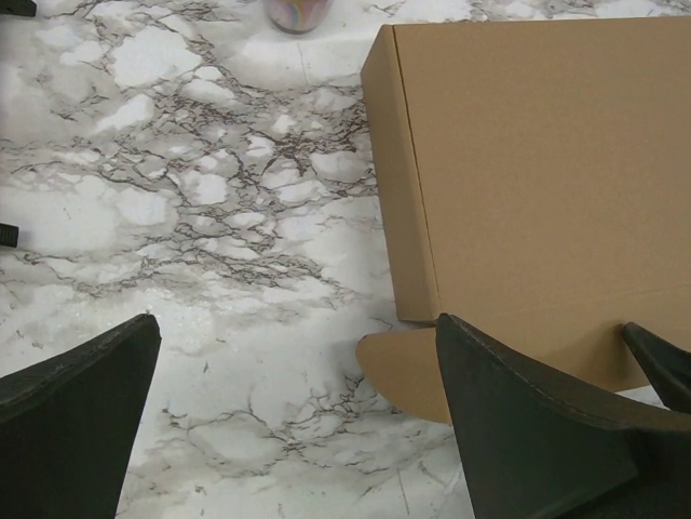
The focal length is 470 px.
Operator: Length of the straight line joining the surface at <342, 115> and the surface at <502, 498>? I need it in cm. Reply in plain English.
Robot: In the real scene, the surface at <342, 115> and the surface at <502, 498> are separated by 28.4 cm, point to point.
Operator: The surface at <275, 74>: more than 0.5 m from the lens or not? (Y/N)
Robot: N
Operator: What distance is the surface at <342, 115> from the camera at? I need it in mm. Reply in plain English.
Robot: The distance from the camera to the surface at <342, 115> is 336 mm.
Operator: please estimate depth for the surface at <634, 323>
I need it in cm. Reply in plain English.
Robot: The surface at <634, 323> is at a depth of 29.2 cm.
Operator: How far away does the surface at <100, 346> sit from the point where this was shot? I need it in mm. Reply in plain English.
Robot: From the viewpoint of this photo, the surface at <100, 346> is 109 mm away.
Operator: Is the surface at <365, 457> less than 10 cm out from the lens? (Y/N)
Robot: N
